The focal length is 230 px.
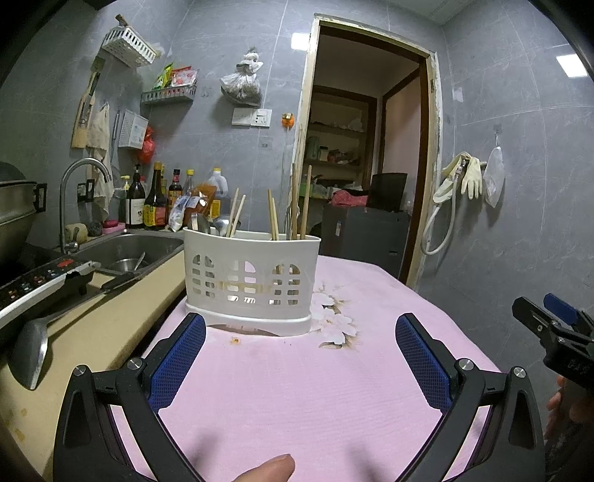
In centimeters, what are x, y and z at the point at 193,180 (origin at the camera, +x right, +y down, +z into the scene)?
(-46.9, -31.3, 91.3)

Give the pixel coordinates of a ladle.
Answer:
(32, 352)

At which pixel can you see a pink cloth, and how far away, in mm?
(304, 389), 200 mm

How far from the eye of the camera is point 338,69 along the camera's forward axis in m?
1.786

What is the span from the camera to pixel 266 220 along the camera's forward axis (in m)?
0.996

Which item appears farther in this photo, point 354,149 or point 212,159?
point 354,149

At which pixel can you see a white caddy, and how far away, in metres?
(253, 282), 0.272 metres

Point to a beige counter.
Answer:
(93, 334)

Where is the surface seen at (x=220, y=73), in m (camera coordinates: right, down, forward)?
(-0.365, -0.831, 0.786)

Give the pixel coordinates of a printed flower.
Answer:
[334, 319]

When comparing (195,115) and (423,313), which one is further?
(195,115)

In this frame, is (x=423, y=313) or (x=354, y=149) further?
(x=354, y=149)

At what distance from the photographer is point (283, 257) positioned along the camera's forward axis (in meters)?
0.269

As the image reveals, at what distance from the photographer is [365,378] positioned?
222 mm

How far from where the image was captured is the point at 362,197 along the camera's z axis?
6.399 ft

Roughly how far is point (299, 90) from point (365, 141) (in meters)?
1.477

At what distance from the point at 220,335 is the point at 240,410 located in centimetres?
12.3

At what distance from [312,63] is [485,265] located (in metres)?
1.218

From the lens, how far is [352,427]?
6.05 inches

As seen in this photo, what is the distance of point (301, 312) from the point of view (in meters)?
0.296

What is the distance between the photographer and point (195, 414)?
0.475 feet

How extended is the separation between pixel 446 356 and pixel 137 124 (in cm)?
108.5

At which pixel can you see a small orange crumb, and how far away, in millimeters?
(235, 339), 268 millimeters
